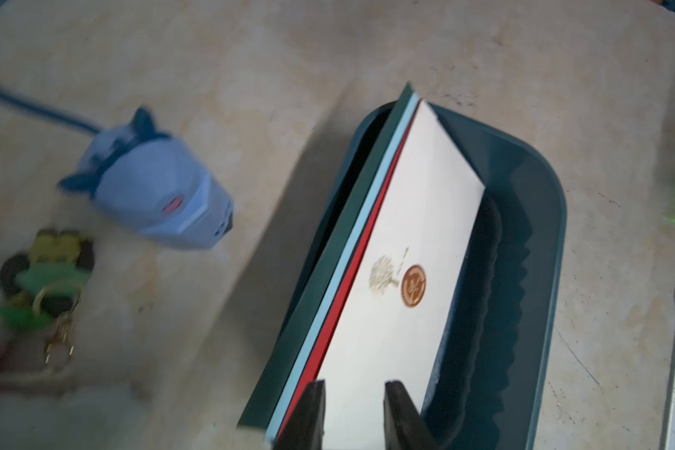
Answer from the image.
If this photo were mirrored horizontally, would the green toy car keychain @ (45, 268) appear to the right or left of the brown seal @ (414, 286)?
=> Right
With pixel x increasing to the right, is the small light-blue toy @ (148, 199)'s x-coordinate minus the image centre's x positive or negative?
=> Negative
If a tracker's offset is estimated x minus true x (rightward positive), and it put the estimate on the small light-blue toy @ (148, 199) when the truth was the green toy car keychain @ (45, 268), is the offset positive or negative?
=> Positive
